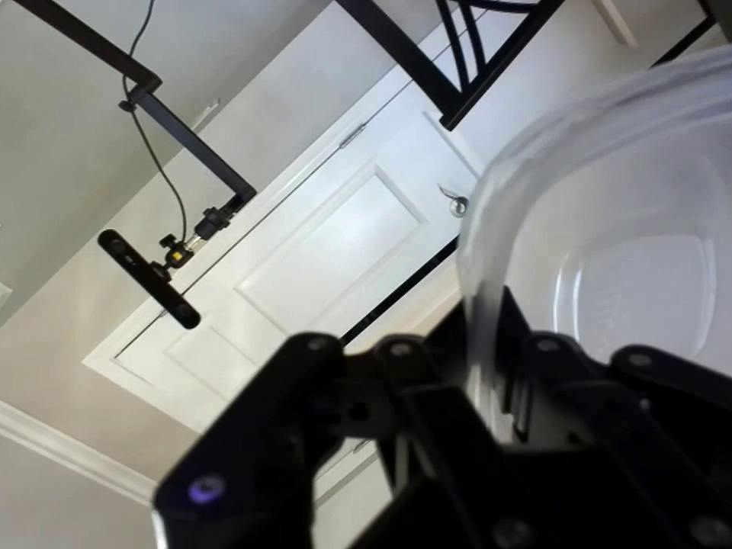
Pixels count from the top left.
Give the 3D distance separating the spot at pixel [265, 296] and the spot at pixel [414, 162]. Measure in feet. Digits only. 1.9
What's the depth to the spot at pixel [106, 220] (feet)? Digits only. 4.9
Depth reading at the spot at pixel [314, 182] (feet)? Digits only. 5.1
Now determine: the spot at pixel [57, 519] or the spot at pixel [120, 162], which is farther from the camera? spot at pixel [57, 519]
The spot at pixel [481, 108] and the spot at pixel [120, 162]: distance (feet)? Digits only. 3.1
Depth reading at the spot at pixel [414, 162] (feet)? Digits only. 5.1
